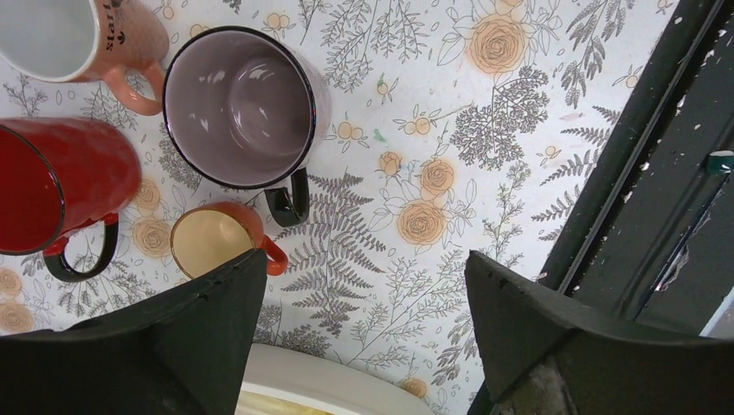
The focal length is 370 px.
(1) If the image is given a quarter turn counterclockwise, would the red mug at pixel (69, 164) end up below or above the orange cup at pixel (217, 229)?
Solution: below
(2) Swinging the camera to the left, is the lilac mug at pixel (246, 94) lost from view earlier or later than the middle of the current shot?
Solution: later
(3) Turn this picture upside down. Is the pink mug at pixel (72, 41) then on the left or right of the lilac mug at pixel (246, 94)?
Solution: right
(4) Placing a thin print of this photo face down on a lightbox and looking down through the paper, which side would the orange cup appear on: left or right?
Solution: right
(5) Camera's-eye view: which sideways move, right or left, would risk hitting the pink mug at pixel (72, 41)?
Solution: left
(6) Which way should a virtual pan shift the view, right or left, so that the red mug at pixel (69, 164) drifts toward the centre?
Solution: left
